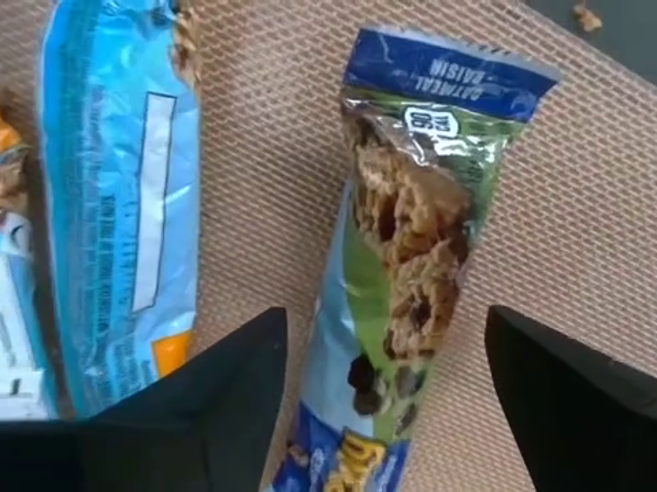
How far is it from the light-blue bar at (119,205) over to the blue-and-green oatmeal raisin bar at (407,260), in millimeters?
Answer: 58
How far is it from the surface at (389,107) over to the surface at (568,377), in millimeters?
Answer: 57
How far is it from the surface at (188,207) over to the surface at (633,38), in millimeters?
Answer: 103
How far is it from the surface at (314,110) over to the surface at (545,99), in millimeters?
Answer: 52
What is the depth value of the surface at (505,330), in millimeters?
Answer: 90
Depth of the blue-and-green oatmeal raisin bar at (407,260) from the viewer, in millimeters?
Answer: 89
